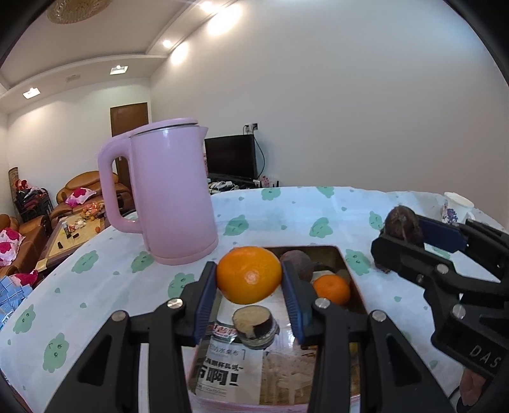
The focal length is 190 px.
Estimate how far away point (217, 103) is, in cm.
200.5
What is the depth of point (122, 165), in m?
3.319
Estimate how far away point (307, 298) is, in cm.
8.2
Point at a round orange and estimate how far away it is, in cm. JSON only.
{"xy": [250, 273], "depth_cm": 10.2}
